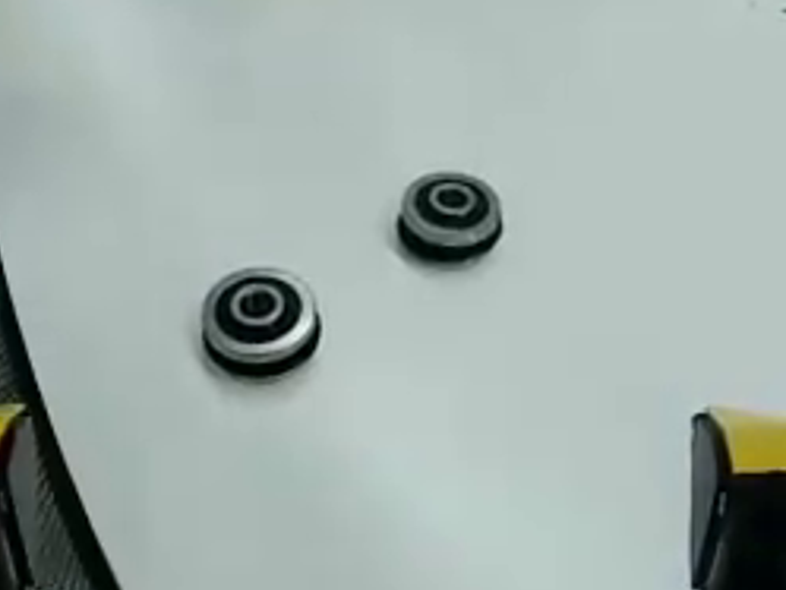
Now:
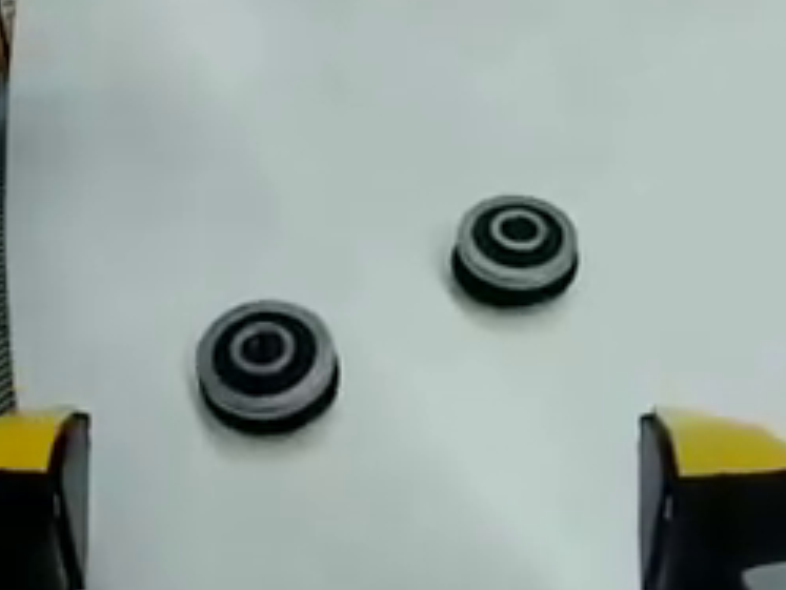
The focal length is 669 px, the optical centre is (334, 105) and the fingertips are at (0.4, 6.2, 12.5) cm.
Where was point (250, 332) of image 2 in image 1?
[246, 292]
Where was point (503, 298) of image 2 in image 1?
[442, 253]
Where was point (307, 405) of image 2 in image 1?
[297, 350]
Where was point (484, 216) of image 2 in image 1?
[423, 189]
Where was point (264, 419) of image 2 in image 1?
[262, 363]
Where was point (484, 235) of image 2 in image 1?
[423, 203]
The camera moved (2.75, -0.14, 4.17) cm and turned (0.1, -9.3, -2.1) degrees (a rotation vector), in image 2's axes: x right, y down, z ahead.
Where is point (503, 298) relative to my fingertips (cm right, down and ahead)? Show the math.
In image 1: (442, 253)
Lens distortion: too large to triangulate
Depth ~ 20.9 cm
Right of the camera ~ 5.6 cm
Down from the camera ~ 6.3 cm
From the fingertips = (right, down, depth) - fingertips = (5.6, 6.3, 20.9) - (0.4, 6.2, 12.5) = (5.2, 0.1, 8.4) cm
Would closing now pinch that exact spot? no
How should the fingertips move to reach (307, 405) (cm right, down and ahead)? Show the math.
In image 1: (297, 350)
Lens distortion: large, but it mostly cancels out here
Without the rotation = (297, 350) rotated by (-0.1, 9.3, 2.1) degrees = (397, 353)
Parallax in x = 397 - 307 = 90 px
Pixels from centre = 397 - 334 = 63 px
Depth = (focal length * move right - pixels from centre * move ahead) / parallax = (669 * 2.75 - 63 * 4.17) / 90 = (1839.75 - 262.71) / 90 = 1577.04 / 90 = 17.5 cm
Right of the camera ~ -0.8 cm
Down from the camera ~ 8.5 cm
From the fingertips = (right, down, depth) - fingertips = (-0.8, 8.5, 17.5) - (0.4, 6.2, 12.5) = (-1.2, 2.3, 5.0) cm
Would closing now pinch that exact spot? no
